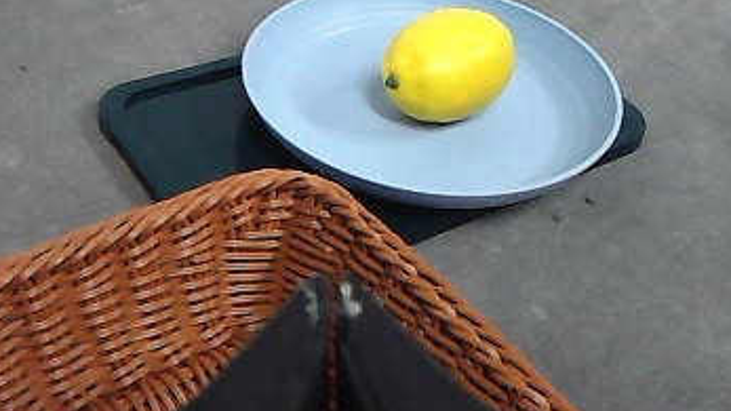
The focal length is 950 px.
How wide is the lemon at (447, 64), for grasping purposes?
Answer: 0.070 meters
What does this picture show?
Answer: A yellow lemon sits on a light blue plate resting on a dark tray, with a woven basket and the tips of a dark gripper in the foreground.
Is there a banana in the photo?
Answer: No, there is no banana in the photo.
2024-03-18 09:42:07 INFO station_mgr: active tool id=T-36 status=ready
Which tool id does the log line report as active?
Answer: T-36
What's the camera's distance to the basket at (66, 346)?
Answer: 0.343 meters
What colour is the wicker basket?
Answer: Orange-brown
